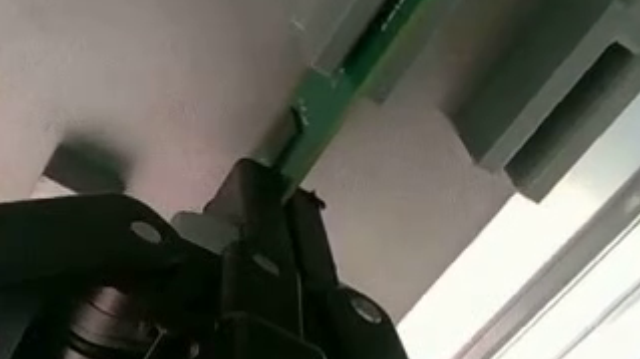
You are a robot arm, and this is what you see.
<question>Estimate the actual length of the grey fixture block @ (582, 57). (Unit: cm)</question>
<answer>3.3</answer>
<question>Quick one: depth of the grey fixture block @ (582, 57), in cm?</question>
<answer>13.3</answer>
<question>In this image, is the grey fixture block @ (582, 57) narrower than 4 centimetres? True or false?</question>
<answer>True.</answer>
